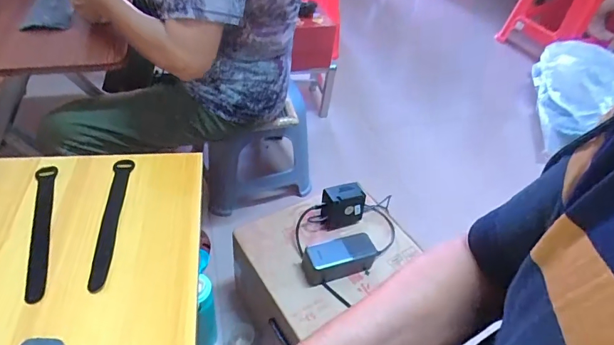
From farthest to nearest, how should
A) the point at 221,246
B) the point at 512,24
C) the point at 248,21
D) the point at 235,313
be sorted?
the point at 512,24 > the point at 221,246 > the point at 235,313 > the point at 248,21

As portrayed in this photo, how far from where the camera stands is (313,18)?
1236mm

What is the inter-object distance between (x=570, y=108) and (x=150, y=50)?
1.42 metres

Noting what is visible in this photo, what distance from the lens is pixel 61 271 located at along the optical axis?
0.43m

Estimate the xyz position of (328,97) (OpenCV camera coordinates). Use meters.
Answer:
(0.076, -0.265, 1.464)

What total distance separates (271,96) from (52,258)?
1.721 feet

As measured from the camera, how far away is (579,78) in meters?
1.49

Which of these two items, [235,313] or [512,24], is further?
[512,24]

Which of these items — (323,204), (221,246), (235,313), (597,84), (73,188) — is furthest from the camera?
(597,84)

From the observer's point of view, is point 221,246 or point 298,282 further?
point 221,246

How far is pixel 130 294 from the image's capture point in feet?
1.39

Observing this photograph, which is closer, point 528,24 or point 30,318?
point 30,318

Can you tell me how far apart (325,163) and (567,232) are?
1.54 metres

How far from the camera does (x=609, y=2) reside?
5.722ft

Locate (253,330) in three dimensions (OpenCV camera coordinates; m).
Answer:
(-0.117, 0.340, 0.893)

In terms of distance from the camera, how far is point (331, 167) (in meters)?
1.83

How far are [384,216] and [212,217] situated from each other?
47.8cm

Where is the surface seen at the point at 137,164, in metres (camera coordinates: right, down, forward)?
(-0.229, -0.011, 0.552)

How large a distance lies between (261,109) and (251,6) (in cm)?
21.3

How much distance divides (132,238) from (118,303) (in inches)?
3.20

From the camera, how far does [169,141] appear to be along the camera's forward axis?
84.3cm

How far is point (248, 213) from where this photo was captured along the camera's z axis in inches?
45.67

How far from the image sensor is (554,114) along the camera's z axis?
149.2cm
